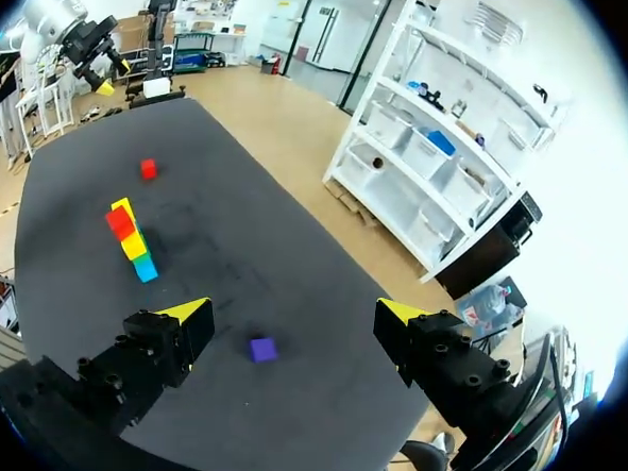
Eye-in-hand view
If you measured from the camera, would the point at (408, 136) or the point at (226, 326) be closer?
=> the point at (226, 326)
Of the two, the point at (390, 402) and the point at (129, 295), which is closest to the camera?
=> the point at (129, 295)
The point at (310, 416): more than 0.4 metres from the lens or not?
=> no
From where this photo was taken, how far away is the point at (279, 116) in m?
=> 2.206 metres
